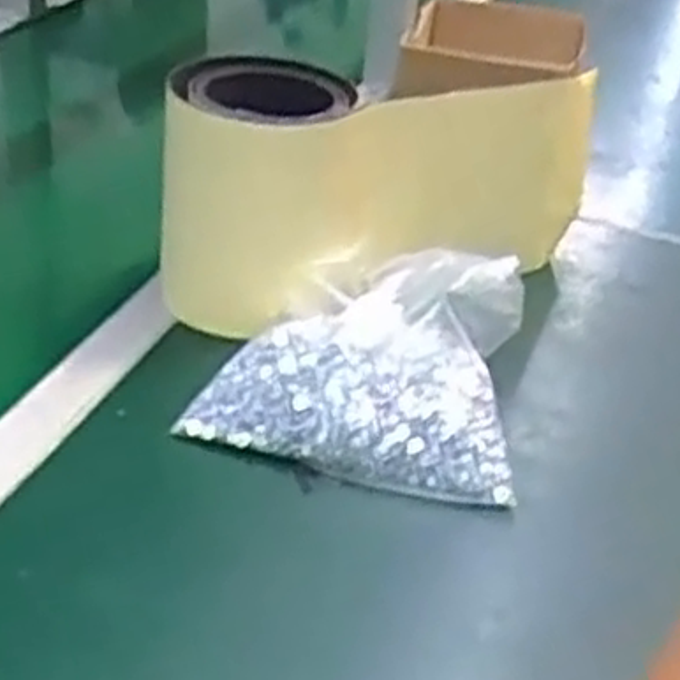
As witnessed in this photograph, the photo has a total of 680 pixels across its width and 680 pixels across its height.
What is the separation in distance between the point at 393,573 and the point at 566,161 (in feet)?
1.159

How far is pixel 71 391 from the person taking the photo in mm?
750

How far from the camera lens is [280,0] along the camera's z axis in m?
2.128

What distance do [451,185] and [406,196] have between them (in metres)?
0.036

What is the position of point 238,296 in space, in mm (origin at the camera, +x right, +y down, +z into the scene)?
(-73, -31, 874)

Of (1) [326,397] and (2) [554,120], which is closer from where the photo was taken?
(1) [326,397]

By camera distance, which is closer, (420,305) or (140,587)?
(140,587)

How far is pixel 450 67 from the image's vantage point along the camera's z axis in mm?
1245

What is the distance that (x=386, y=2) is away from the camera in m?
1.268

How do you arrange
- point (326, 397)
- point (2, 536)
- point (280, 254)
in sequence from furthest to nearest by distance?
point (280, 254), point (326, 397), point (2, 536)

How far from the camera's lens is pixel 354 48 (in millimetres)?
2442

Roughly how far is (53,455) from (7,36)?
78.1cm

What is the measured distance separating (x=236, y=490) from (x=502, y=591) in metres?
0.216

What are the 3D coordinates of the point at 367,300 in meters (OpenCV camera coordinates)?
(0.017, -0.025, 0.760)

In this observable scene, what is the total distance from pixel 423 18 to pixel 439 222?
48.7cm

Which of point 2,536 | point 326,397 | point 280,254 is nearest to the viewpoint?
point 2,536

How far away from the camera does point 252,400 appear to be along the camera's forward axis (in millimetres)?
715

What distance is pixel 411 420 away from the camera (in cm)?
70.1

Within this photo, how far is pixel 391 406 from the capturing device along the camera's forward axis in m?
0.703

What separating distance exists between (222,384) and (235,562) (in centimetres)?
10.8

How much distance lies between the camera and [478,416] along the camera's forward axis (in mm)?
710

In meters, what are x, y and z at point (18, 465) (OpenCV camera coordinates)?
(-0.180, 0.071, 0.686)

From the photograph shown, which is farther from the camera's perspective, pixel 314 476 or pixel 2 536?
pixel 314 476
